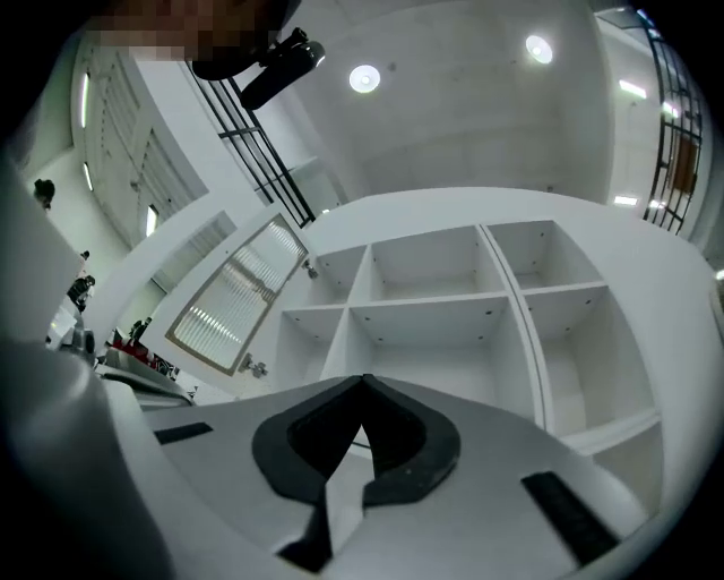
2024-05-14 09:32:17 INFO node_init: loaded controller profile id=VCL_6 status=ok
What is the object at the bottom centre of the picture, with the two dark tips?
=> It is a gripper with black fingertips.
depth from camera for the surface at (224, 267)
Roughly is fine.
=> 411 millimetres.
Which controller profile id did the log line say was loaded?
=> The loaded controller profile id was VCL_6.
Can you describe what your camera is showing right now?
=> A gripper is in front of a white cabinet with empty open compartments and a ribbed glass door swung open on the left, in a bright room with ceiling lights and black metal bars.
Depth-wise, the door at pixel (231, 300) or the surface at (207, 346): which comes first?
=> The surface at (207, 346).
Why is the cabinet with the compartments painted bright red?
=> The cabinet isn't red; it is white.
